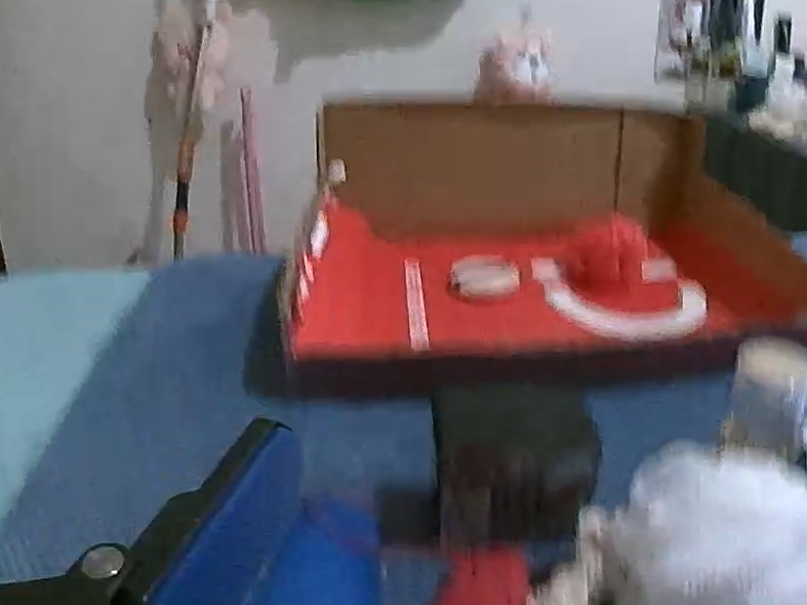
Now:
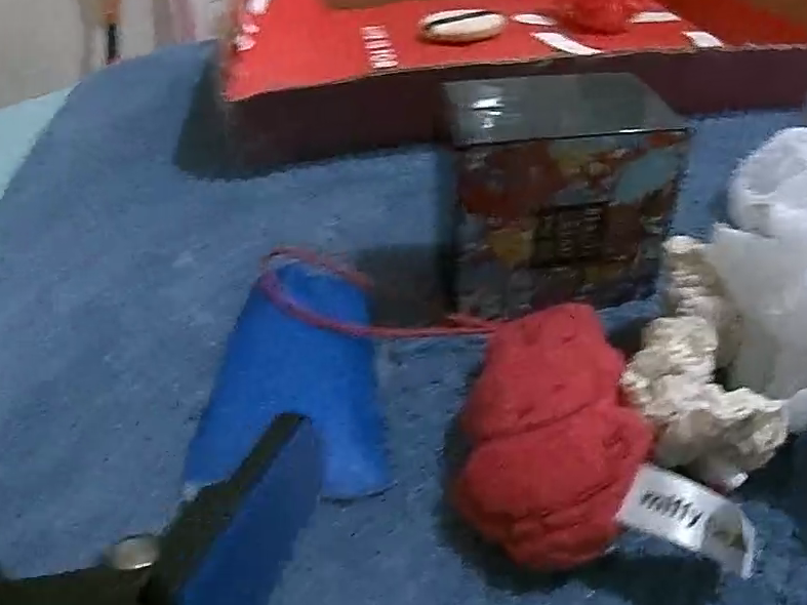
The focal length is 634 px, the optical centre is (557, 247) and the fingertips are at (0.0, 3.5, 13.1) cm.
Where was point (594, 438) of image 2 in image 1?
out of view
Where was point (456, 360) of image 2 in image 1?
[432, 570]
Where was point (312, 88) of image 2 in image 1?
[352, 360]
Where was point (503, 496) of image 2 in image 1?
out of view
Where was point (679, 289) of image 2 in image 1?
[575, 551]
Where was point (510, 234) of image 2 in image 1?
[474, 498]
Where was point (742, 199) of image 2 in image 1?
[636, 492]
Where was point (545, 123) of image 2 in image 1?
[501, 430]
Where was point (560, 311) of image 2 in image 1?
[500, 551]
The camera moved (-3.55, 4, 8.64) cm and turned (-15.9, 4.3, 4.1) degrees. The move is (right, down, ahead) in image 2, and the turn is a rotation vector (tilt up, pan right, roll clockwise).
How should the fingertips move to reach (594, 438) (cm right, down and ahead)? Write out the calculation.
In image 1: out of view, so can't triangulate
Depth by eye ≈ 12.4 cm
Right of the camera = (x − centre x) × depth / focal length = (594 − 557) × 12.4 / 634 = 0.7 cm
Down from the camera = (y − centre y) × depth / focal length = (438 − 247) × 12.4 / 634 = 3.7 cm
Offset = (right, down, depth) − fingertips = (0.7, 3.7, 12.4) − (0.0, 3.5, 13.1) = (0.7, 0.2, -0.7) cm
If I closed now, would that point be between the fingertips? yes
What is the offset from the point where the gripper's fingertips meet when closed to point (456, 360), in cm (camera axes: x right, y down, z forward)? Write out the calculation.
In image 1: (432, 570)
Lens distortion: too large to triangulate
Depth by eye ≈ 18.3 cm
Right of the camera = (x − centre x) × depth / focal length = (456 − 557) × 18.3 / 634 = -2.9 cm
Down from the camera = (y − centre y) × depth / focal length = (360 − 247) × 18.3 / 634 = 3.3 cm
Offset = (right, down, depth) − fingertips = (-2.9, 3.3, 18.3) − (0.0, 3.5, 13.1) = (-2.9, -0.2, 5.2) cm
If I closed now, would that point be between the fingertips? no
